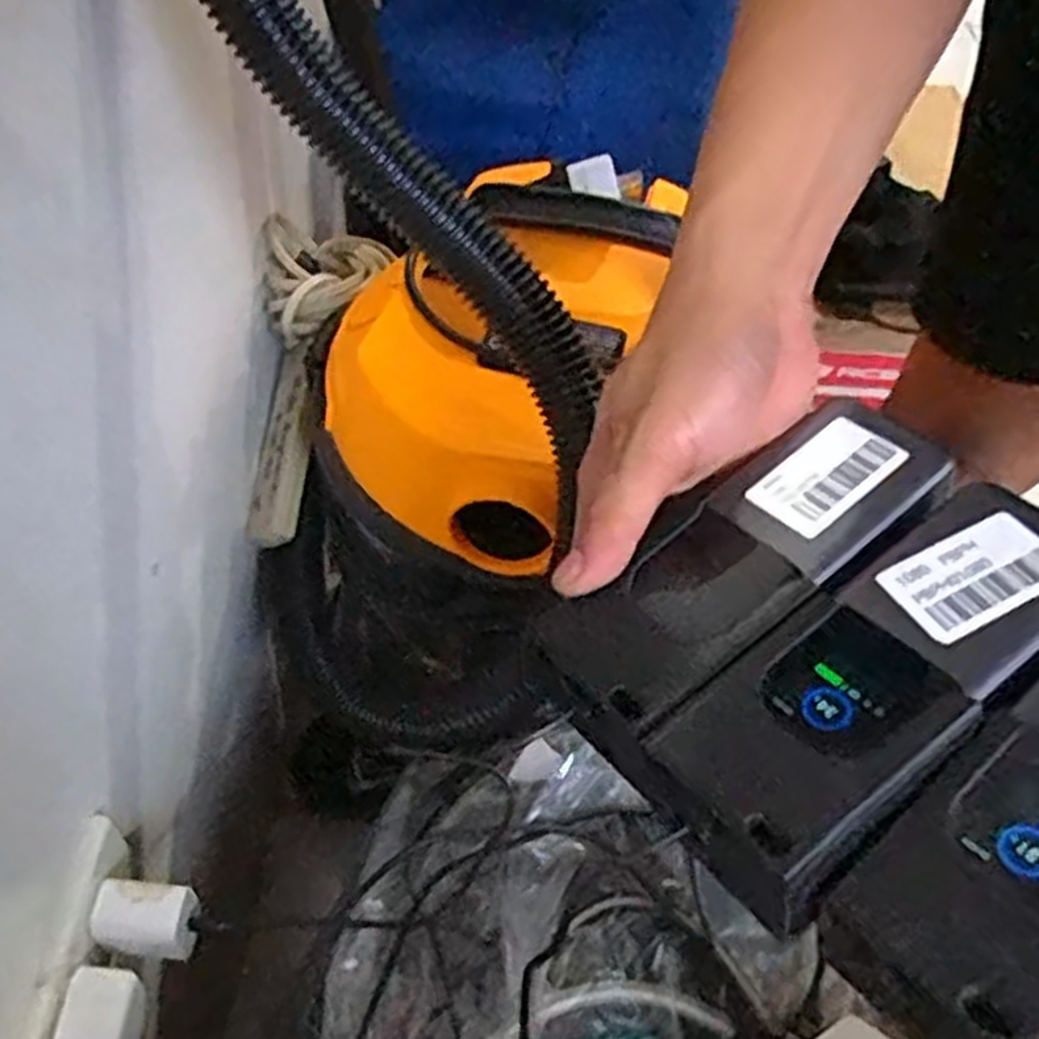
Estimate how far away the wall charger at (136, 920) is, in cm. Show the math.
Edges: (89, 915), (198, 915)
Real size: about 5.3 cm
Size in the image = 198 - 89 = 109 px
Focal length: about 960 px
Distance from the camera = focal length * real size / size in the image = 960 * 5.3 / 109 = 46.7 cm
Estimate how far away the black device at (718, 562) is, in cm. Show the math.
Edges: (581, 704), (901, 428)
Real size: about 14.6 cm
Size in the image = sqrt((901 - 581)^2 + (704 - 428)^2) = 423 px
Distance from the camera = focal length * real size / size in the image = 960 * 14.6 / 423 = 33.1 cm
